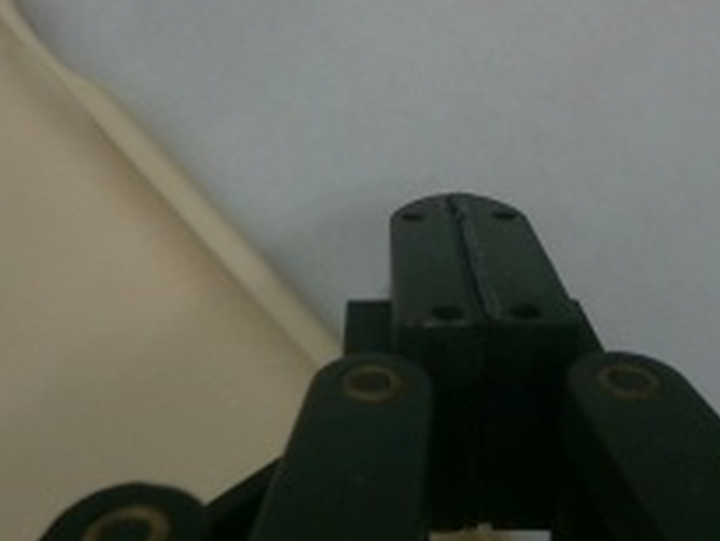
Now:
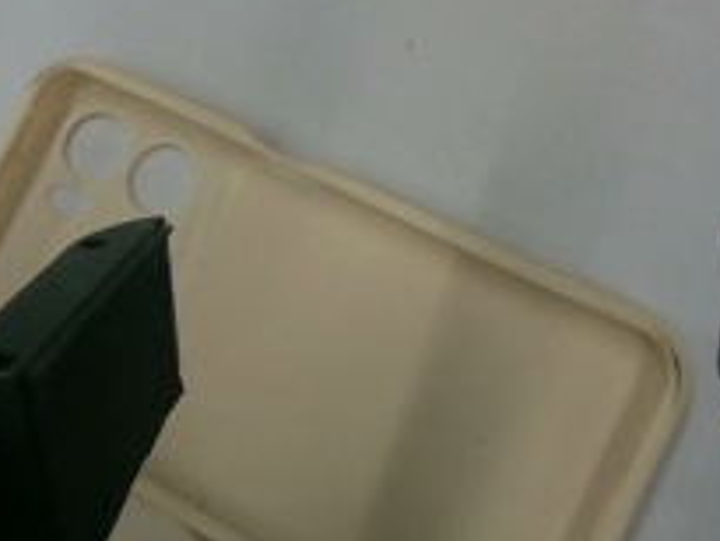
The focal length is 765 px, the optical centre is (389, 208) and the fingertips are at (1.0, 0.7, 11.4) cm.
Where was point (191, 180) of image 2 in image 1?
out of view
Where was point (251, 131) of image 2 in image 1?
out of view
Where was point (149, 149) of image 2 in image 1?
out of view
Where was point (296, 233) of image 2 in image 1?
[13, 172]
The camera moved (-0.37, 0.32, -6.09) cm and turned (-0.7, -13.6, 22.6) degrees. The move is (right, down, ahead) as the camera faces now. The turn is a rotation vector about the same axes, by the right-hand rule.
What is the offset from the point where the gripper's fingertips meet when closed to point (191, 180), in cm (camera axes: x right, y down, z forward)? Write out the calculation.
Match in image 1: out of view, so can't triangulate
Depth ~ 18.7 cm
Right of the camera = (x - centre x) * depth / focal length = (191 - 389) * 18.7 / 765 = -4.8 cm
Down from the camera = (y - centre y) * depth / focal length = (180 - 208) * 18.7 / 765 = -0.7 cm
From the fingertips = (right, down, depth) - fingertips = (-4.8, -0.7, 18.7) - (1.0, 0.7, 11.4) = (-5.8, -1.4, 7.3) cm
Between the fingers? no
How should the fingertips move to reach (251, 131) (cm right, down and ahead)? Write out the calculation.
Match in image 1: out of view, so can't triangulate
Depth ~ 18.7 cm
Right of the camera = (x - centre x) * depth / focal length = (251 - 389) * 18.7 / 765 = -3.4 cm
Down from the camera = (y - centre y) * depth / focal length = (131 - 208) * 18.7 / 765 = -1.9 cm
From the fingertips = (right, down, depth) - fingertips = (-3.4, -1.9, 18.7) - (1.0, 0.7, 11.4) = (-4.4, -2.6, 7.3) cm
Between the fingers? no
